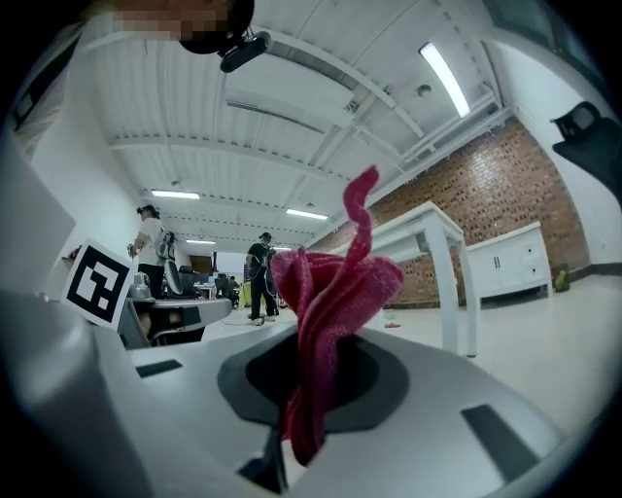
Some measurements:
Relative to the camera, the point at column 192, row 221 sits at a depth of 4.14 m.
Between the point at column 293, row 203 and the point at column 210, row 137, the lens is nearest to the point at column 210, row 137.
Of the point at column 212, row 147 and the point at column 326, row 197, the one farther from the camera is the point at column 326, row 197.
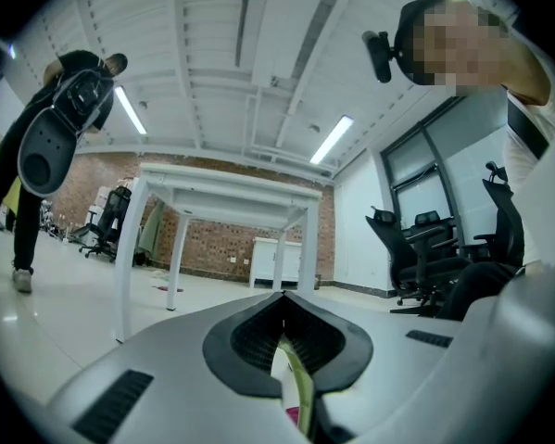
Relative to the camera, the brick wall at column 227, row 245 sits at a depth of 2.47 m.
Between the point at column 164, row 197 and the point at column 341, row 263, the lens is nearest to the point at column 164, row 197.
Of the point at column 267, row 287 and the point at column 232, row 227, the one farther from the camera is the point at column 232, row 227.
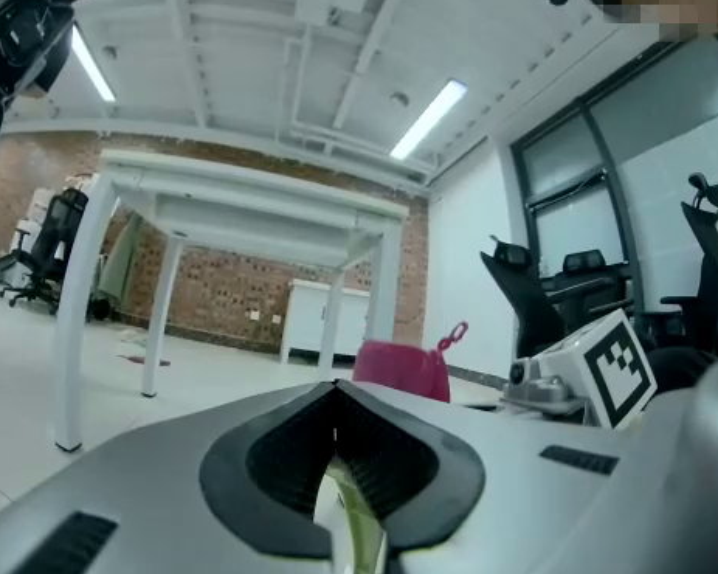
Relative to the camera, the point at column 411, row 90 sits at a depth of 2.04 m.
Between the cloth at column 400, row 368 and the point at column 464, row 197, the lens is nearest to the cloth at column 400, row 368.
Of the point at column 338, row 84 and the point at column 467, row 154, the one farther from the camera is the point at column 467, row 154.
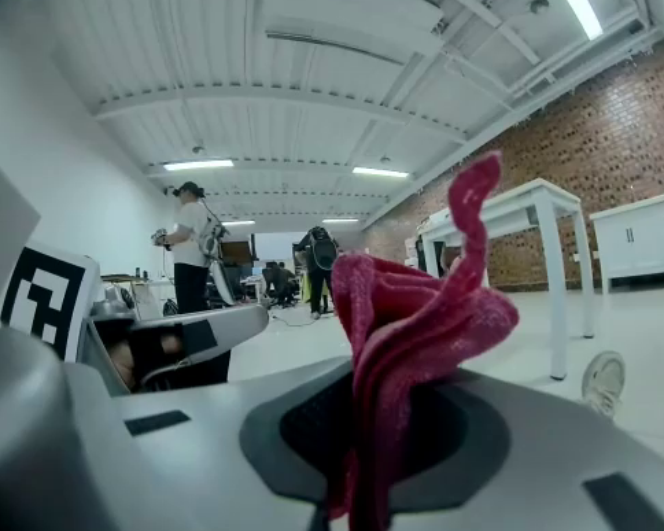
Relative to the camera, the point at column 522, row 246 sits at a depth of 2.09 m.
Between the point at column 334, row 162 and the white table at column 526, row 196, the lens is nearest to the white table at column 526, row 196.
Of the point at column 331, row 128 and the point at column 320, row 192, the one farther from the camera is the point at column 320, row 192.
